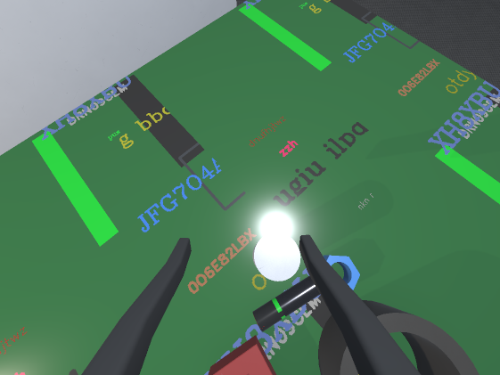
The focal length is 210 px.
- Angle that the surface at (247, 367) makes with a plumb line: 90°
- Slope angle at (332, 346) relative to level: 90°
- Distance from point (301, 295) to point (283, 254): 5.5 centimeters
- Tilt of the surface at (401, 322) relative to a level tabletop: 0°
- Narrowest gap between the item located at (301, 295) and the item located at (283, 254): 1.5 centimeters
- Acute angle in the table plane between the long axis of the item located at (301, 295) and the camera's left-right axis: 30°
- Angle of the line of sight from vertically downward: 18°
